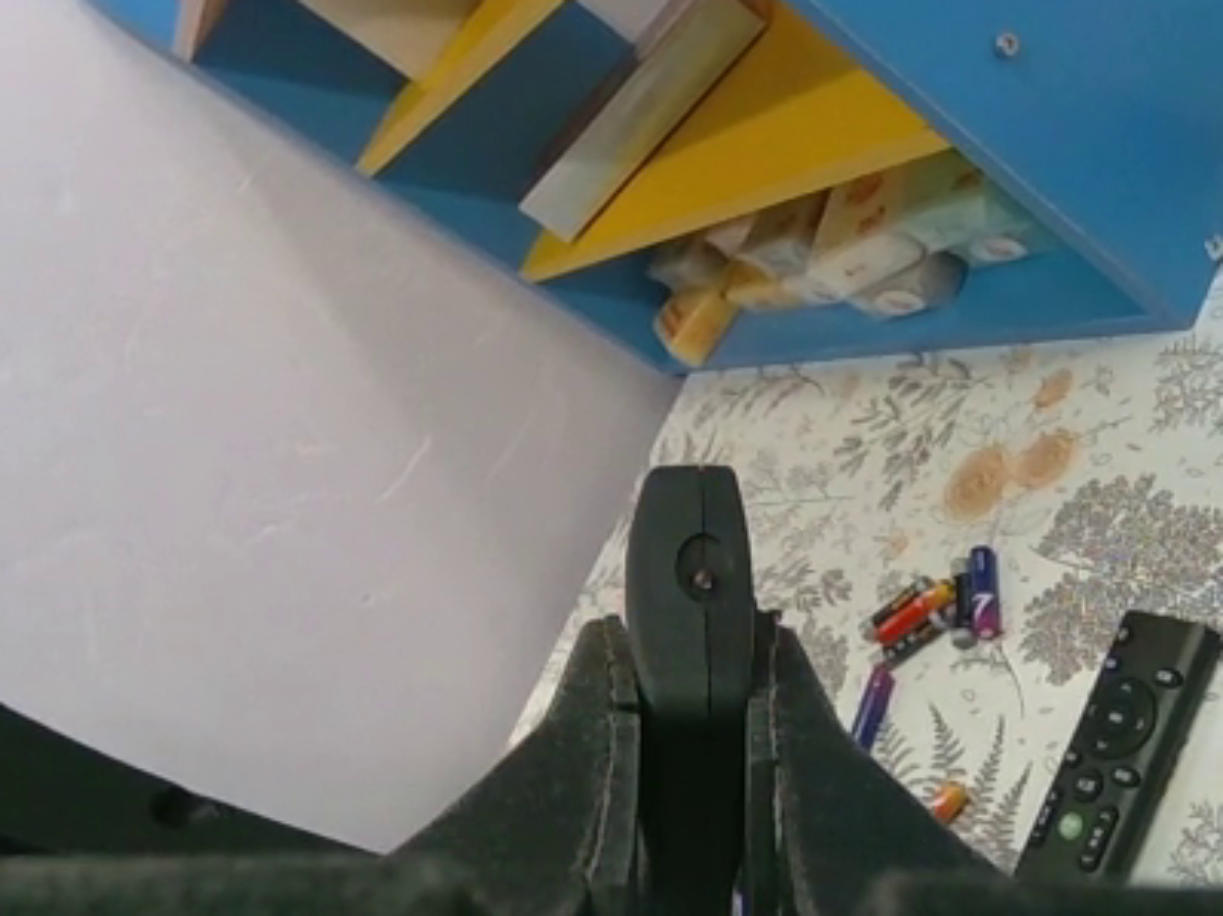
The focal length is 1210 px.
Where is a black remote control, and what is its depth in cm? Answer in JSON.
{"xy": [1132, 730], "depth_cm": 40.0}
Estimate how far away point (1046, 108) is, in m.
0.449
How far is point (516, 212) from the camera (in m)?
0.862
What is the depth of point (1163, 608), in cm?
43.4
